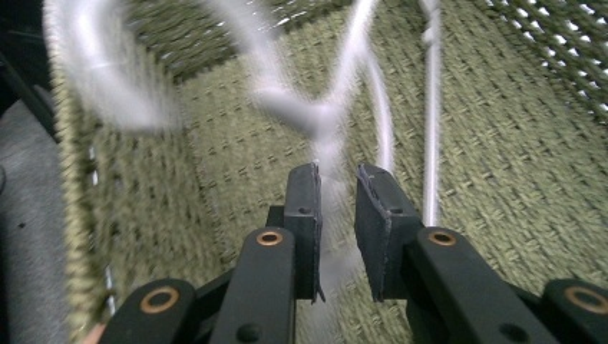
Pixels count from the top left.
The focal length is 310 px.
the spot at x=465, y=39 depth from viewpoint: 23.1 centimetres
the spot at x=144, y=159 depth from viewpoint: 16.0 centimetres
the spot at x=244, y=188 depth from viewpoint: 22.1 centimetres
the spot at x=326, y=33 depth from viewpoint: 25.4 centimetres
